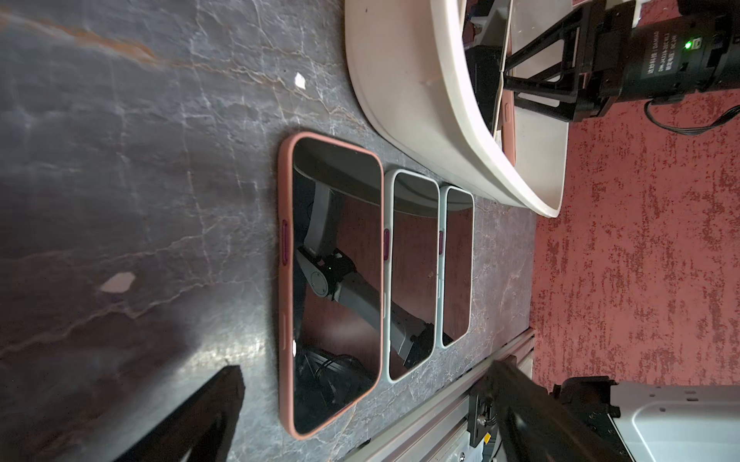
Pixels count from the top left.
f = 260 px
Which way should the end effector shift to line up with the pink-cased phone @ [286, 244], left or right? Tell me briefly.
Easy: left.

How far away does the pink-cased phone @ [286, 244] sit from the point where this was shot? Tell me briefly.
That's 12.5cm.

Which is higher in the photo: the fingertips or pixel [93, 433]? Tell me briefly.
In the photo, the fingertips appear higher than pixel [93, 433].

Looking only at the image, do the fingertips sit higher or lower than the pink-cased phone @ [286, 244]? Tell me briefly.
In the image, the fingertips appear lower than the pink-cased phone @ [286, 244].

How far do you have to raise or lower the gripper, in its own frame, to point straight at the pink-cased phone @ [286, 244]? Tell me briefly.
Jog 2.5cm up.

